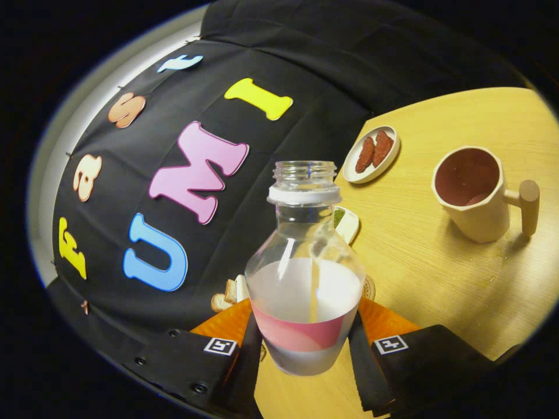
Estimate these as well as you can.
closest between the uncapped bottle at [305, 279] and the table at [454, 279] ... the uncapped bottle
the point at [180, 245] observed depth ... 0.64 metres
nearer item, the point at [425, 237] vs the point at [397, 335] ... the point at [397, 335]
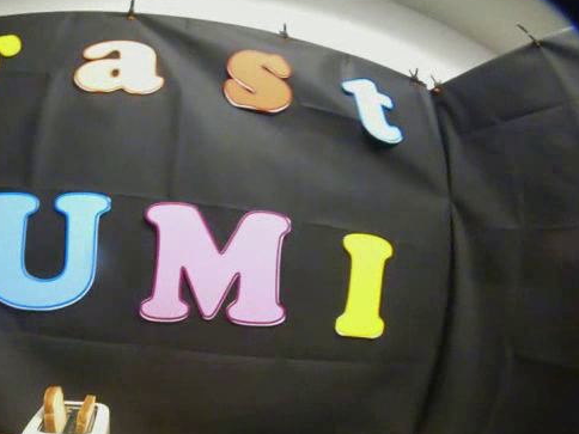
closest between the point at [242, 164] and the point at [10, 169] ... the point at [10, 169]
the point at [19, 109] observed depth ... 0.79 metres
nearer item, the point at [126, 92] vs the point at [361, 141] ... the point at [126, 92]
